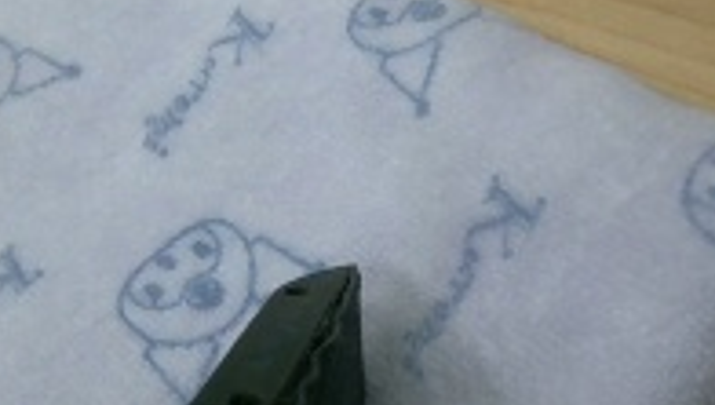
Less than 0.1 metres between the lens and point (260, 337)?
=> Yes.
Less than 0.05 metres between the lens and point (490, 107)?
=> No.
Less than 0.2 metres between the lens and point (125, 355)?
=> Yes.
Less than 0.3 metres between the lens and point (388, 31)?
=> Yes.
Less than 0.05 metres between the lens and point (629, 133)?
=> No.
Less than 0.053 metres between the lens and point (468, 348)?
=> No.
